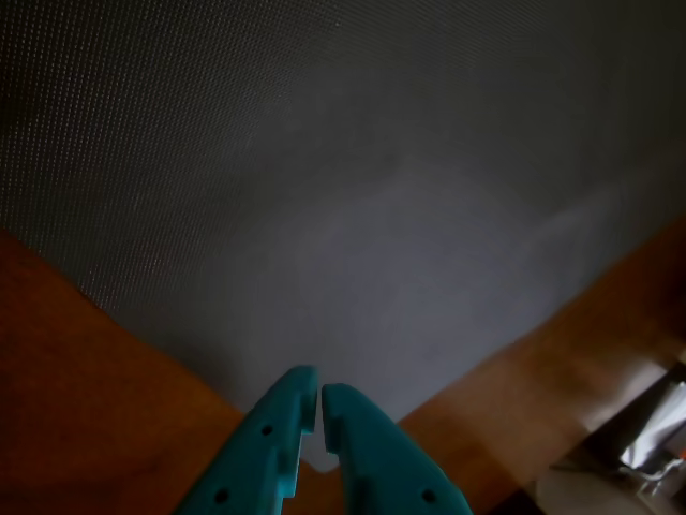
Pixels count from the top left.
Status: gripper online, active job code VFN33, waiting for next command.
1. Compute the norm of the vector from the point at (69,145) to the grey mat near (343,192). Give it in m. A rough figure will do.
0.08 m
2. delta depth the grey mat near (343,192) vs the point at (147,47), in m? A rough figure will do.
0.05 m
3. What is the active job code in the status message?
The active job code is VFN33.
4. Say the depth of the point at (299,128). Give it in m. A rough figure will do.
0.15 m
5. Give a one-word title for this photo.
Gripper
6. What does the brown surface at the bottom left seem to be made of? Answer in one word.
Wood
7. Find the distance between the point at (358,150) and the camera. Give it in m. A rough figure will do.
0.17 m
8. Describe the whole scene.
A dark grey sheet or mat with a fine texture lies across a reddish-brown surface, with one corner pointing toward the bottom of the view. Two teal gripper fingers reach in from the bottom edge, close together at their tips. The lighting is dim, and some blurry light and dark items sit in the bottom right corner.
